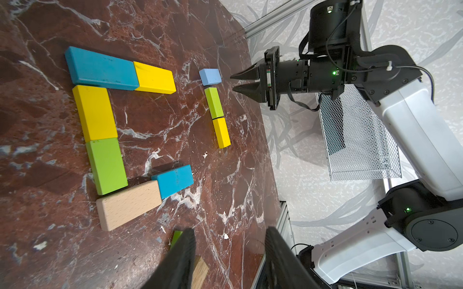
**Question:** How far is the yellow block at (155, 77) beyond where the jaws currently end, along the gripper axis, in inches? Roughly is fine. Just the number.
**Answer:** 7

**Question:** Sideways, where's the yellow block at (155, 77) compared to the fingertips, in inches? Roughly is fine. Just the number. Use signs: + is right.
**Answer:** -4

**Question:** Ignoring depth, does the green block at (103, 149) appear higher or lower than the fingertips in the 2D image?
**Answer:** higher

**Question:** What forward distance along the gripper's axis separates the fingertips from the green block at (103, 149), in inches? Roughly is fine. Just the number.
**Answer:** 3

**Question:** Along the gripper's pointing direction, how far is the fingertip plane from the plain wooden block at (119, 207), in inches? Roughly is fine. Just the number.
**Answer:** 2

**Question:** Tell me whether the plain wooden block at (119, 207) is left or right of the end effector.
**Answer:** left

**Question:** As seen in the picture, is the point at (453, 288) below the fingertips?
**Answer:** yes

